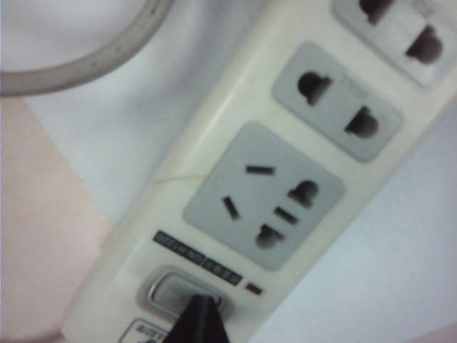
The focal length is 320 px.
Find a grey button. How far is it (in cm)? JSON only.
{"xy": [172, 293], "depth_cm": 9.8}
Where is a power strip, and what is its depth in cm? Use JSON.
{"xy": [335, 86], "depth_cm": 8.1}
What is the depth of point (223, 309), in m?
0.102
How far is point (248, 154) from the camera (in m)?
0.086
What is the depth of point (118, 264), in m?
0.095
